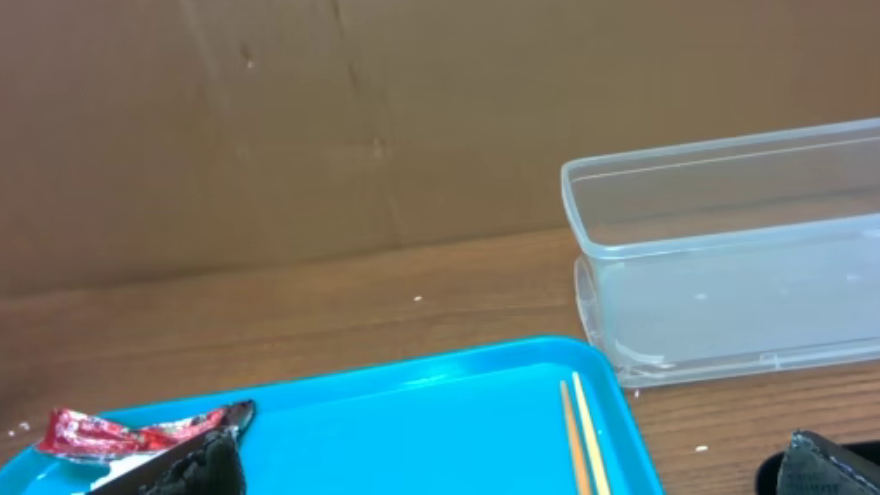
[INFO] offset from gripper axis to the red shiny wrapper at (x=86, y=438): left 0.28 metres and down 0.19 metres
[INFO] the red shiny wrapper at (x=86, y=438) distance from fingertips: 0.40 metres
